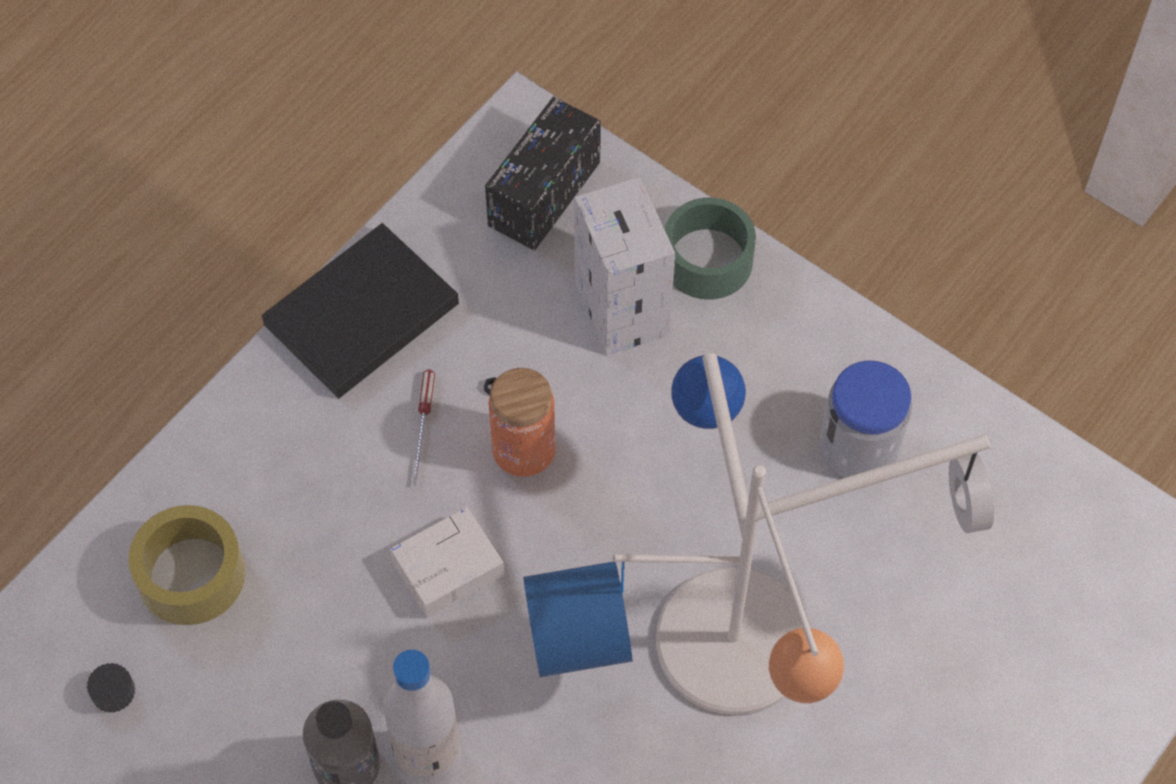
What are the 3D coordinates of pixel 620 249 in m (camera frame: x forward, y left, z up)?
(2.126, -0.031, 0.135)

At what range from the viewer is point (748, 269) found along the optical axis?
7.458 ft

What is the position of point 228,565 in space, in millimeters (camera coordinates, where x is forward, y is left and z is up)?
(2092, 334, -161)

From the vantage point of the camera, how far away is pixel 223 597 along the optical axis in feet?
6.88

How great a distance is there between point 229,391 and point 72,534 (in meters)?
0.21

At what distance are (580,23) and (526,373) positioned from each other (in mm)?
1434

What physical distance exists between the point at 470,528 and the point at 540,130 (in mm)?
430

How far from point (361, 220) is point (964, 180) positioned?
2.895 feet

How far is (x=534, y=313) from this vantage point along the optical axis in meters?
2.28

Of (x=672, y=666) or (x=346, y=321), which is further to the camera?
(x=346, y=321)

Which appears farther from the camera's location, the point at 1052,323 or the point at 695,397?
the point at 1052,323

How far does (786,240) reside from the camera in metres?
3.25

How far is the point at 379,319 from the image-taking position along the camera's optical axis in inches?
88.45

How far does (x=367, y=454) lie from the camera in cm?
220.0

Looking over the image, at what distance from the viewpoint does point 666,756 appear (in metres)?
2.05

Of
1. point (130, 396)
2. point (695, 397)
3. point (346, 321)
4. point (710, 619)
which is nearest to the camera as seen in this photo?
point (695, 397)

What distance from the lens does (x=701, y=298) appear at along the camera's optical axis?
89.90 inches
